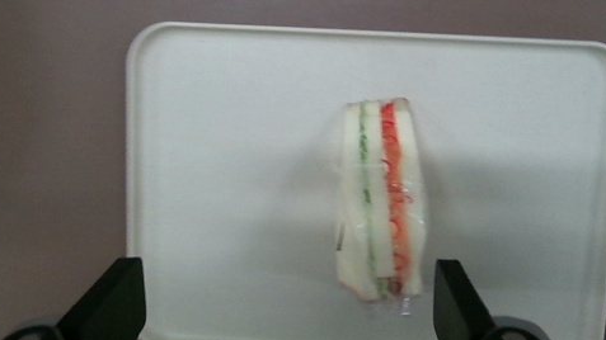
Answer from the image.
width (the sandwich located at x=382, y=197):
59 mm
